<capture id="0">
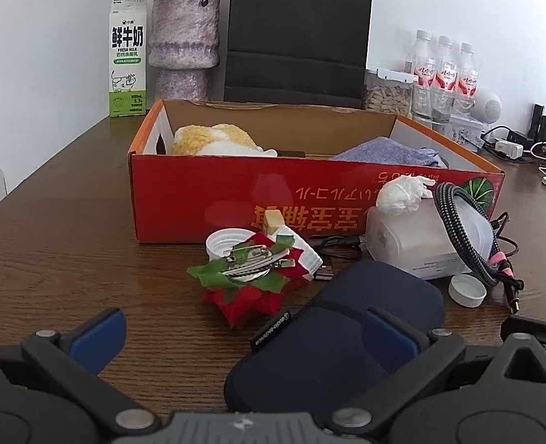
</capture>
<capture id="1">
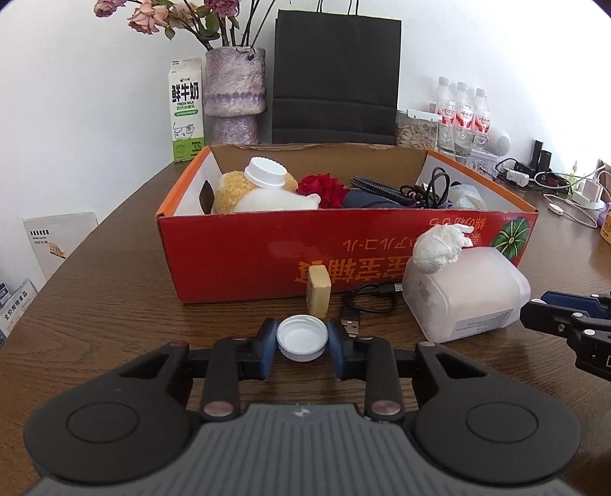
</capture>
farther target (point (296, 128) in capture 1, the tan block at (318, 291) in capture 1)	Point (296, 128) in capture 1.
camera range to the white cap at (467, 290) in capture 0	241 mm.
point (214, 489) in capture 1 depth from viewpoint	34 mm.
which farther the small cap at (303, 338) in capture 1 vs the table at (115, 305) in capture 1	The table.
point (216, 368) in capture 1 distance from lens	78 mm.
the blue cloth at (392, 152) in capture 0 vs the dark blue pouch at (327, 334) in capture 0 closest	The dark blue pouch.
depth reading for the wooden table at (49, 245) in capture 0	254 mm.
